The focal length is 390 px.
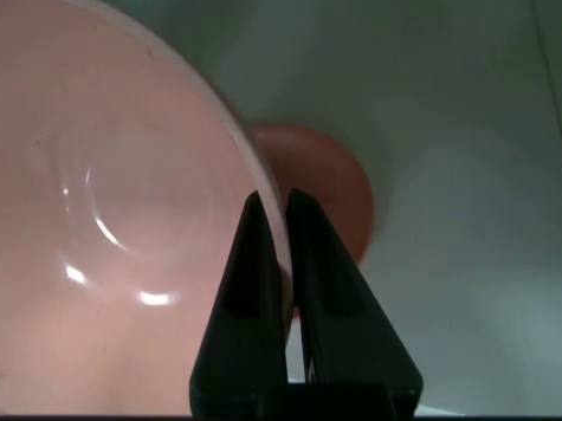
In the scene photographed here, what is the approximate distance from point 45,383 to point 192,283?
0.07 meters

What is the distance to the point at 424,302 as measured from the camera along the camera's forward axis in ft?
0.75

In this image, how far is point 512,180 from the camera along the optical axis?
0.25 metres

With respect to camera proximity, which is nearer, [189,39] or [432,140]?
[432,140]

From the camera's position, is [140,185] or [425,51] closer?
[140,185]

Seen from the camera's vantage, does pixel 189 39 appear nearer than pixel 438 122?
No

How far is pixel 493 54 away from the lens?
1.018ft

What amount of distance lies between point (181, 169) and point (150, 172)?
1.5 cm

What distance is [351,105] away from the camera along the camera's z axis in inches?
12.51

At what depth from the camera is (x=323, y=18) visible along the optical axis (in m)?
0.38

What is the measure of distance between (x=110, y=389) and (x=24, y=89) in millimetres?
122

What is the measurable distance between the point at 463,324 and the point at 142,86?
0.20 metres

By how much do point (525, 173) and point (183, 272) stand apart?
22.3cm

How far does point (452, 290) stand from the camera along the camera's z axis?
9.03 inches

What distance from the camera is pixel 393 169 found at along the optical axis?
278 mm

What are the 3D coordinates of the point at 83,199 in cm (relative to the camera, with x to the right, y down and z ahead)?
(-8.8, -0.5, 16.6)

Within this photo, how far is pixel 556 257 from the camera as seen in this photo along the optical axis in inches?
8.84

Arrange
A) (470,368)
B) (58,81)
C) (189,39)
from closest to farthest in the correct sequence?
1. (58,81)
2. (470,368)
3. (189,39)

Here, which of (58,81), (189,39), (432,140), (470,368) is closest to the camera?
(58,81)

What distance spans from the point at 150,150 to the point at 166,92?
31 millimetres

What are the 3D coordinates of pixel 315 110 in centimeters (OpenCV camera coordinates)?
(2.8, -8.3, 32.4)

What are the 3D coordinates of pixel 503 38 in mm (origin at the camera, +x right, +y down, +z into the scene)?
(175, -137, 315)

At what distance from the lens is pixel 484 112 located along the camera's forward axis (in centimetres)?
28.5
